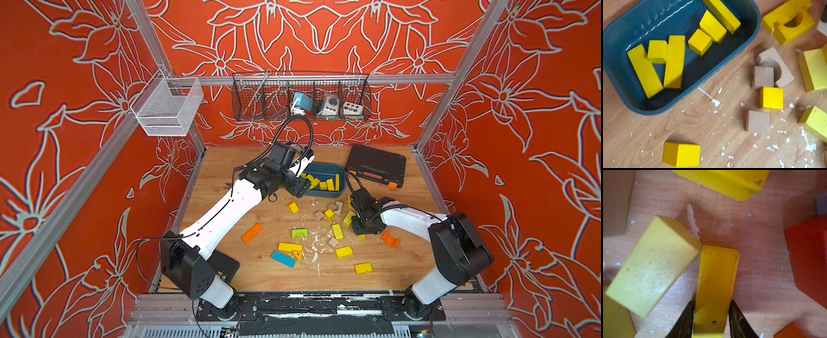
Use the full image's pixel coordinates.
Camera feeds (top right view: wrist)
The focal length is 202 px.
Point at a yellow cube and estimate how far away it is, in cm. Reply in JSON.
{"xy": [681, 154], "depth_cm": 29.7}
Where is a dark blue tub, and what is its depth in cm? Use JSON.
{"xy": [644, 15], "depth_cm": 35.6}
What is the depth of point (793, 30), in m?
0.338
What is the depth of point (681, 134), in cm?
33.1
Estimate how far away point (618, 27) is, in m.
0.339
